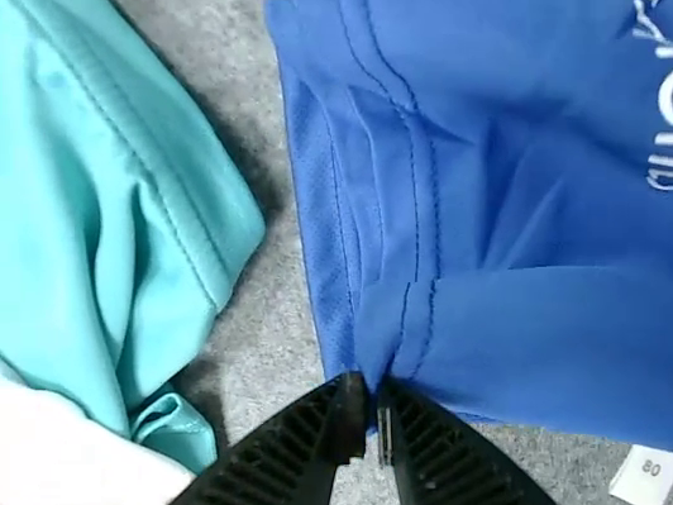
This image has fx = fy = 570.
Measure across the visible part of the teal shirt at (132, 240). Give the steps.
Actual span ≈ 12.5 cm
Opposite edges: (132, 28), (132, 439)
Span in the image = 439 − 28 = 411 px
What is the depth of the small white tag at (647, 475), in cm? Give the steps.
Actual span ≈ 2.0 cm
Opposite edges: (623, 463), (672, 487)
Span in the image = √((672 − 623)² + (487 − 463)²) = 55 px
Distance from the camera = focal length × actual span ÷ span in the image = 570 × 2.0 ÷ 55 = 20.7 cm
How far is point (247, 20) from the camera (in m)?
0.17
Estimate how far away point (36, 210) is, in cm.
15.3
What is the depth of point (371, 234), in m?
0.15
